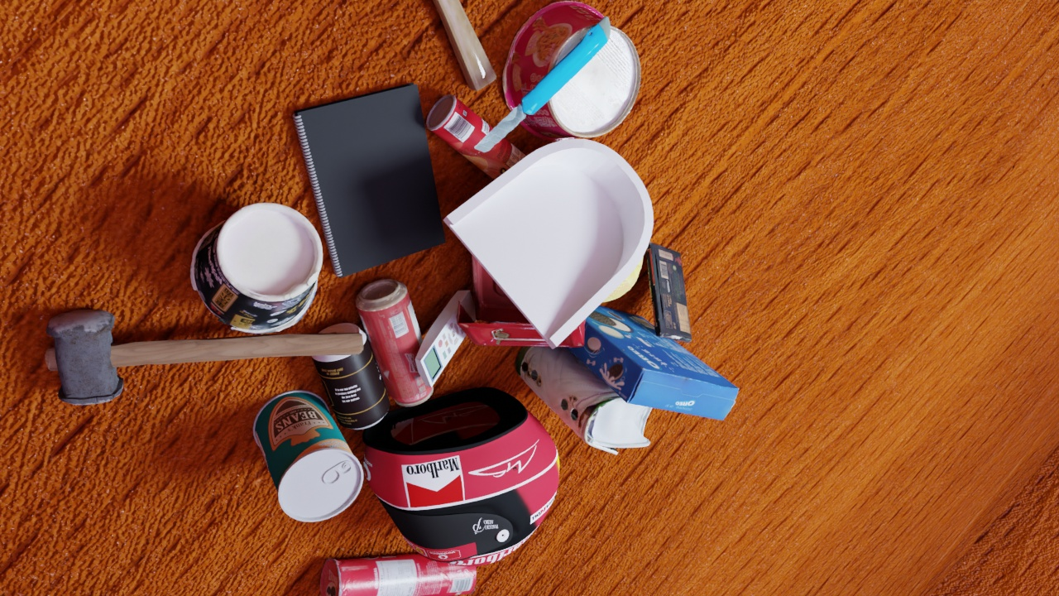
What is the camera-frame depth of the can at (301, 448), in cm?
94.1
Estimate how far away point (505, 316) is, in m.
0.93
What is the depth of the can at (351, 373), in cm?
97.3
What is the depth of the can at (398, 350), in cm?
98.9
